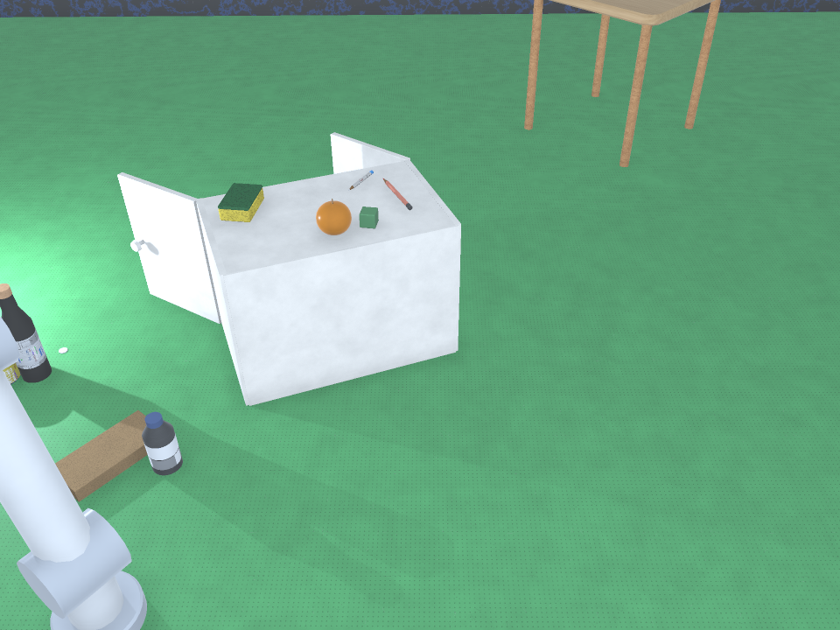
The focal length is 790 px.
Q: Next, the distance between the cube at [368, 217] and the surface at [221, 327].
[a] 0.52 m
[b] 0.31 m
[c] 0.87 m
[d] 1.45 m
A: a
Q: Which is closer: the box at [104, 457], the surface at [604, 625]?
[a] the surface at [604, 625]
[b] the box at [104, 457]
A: a
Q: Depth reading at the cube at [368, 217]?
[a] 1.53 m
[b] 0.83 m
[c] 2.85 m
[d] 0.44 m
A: a
